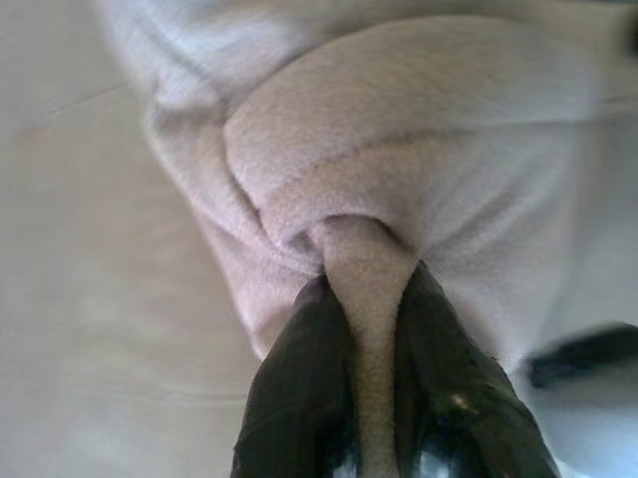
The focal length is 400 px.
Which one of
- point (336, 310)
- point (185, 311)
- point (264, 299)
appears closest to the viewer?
point (336, 310)

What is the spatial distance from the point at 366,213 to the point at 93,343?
330mm

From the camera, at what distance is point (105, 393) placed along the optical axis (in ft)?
1.050

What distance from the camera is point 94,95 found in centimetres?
32.5

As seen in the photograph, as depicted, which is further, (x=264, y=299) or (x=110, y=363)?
(x=110, y=363)

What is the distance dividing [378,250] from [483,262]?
43 mm

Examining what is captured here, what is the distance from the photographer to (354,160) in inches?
2.83

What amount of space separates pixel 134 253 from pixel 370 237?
0.266 metres

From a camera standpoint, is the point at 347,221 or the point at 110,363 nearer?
the point at 347,221

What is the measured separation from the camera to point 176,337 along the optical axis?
280 millimetres

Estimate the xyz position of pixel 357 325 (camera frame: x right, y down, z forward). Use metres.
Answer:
(0.007, 0.014, 0.068)

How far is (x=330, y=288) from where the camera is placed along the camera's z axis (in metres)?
0.073

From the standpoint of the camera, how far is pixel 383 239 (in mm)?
76

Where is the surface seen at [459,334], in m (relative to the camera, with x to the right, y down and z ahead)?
(0.023, 0.015, 0.064)

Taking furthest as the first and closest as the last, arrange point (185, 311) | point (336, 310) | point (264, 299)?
1. point (185, 311)
2. point (264, 299)
3. point (336, 310)

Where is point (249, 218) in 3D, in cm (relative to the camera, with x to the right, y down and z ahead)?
(-1.5, -0.5, 9.0)

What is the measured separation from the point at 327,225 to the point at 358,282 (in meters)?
0.012

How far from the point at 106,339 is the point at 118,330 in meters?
0.019

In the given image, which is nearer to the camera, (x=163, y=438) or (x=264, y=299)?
(x=264, y=299)

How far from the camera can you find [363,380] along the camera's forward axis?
0.066 meters

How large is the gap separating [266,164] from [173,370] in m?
0.248

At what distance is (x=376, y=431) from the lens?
2.64 inches

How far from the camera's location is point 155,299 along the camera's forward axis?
0.288 meters
